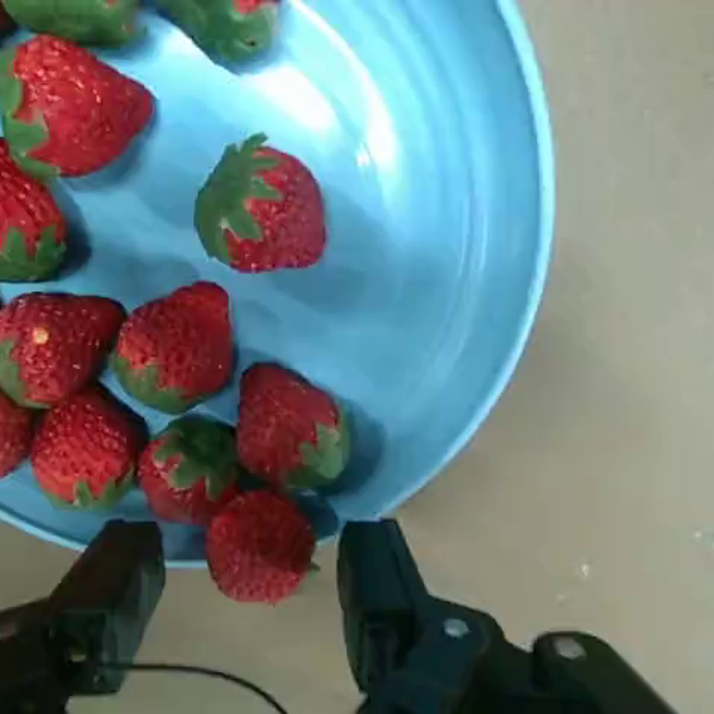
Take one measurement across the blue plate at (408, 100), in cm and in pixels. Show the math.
True size ≈ 13.0 cm
Opposite edges: (69, 268), (545, 268)
Apparent size = 545 - 69 = 476 px
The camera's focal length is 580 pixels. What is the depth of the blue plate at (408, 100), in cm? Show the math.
Distance from the camera = focal length · true size / apparent size = 580 · 13.0 / 476 = 15.8 cm
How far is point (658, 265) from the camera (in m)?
0.163
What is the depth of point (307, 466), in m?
0.156
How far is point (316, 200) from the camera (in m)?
0.140
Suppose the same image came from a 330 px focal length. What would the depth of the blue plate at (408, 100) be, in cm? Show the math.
Distance from the camera = focal length · true size / apparent size = 330 · 13.0 / 476 = 9.0 cm
